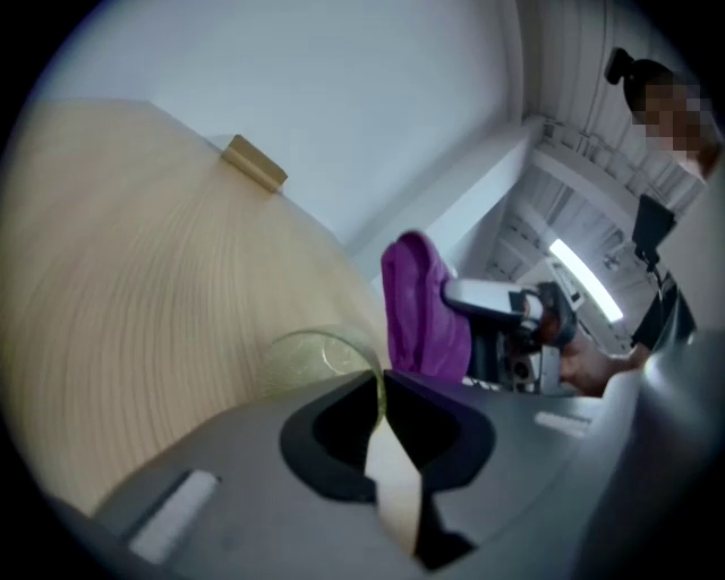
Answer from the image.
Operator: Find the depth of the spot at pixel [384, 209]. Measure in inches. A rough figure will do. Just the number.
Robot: 40
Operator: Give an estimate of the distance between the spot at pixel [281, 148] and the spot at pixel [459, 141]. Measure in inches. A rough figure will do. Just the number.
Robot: 43
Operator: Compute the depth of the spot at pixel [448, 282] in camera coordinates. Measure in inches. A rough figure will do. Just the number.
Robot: 5
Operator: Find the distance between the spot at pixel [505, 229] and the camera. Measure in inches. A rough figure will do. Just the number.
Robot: 101
